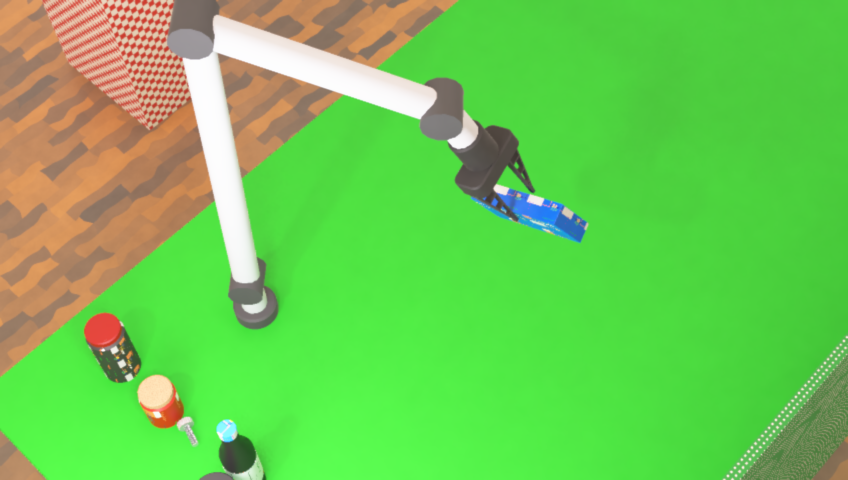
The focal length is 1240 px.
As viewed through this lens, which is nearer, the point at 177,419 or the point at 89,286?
the point at 177,419

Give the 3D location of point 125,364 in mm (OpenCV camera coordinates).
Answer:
(-540, 225, 2250)

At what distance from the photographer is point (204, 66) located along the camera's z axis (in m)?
1.74

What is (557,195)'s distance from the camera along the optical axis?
2483mm

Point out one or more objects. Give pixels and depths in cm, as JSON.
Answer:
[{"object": "bottle", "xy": [238, 454], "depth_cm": 203.5}, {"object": "bolt", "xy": [187, 427], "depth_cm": 222.6}]

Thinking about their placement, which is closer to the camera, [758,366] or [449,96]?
[449,96]

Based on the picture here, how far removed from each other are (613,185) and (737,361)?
44.2 centimetres

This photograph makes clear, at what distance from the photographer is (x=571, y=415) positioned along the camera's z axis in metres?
2.23

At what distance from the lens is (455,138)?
1.85 metres

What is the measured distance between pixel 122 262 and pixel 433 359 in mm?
1315

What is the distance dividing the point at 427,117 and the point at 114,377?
860mm

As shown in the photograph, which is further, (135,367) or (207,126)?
(135,367)

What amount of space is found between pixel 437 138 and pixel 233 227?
43.5 cm

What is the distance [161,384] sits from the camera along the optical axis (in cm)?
218.8

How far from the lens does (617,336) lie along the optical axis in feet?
7.57

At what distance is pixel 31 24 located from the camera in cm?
379.2

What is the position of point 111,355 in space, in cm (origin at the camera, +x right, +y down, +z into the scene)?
(-55.4, 20.5, 220.5)

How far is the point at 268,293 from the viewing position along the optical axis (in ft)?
7.71
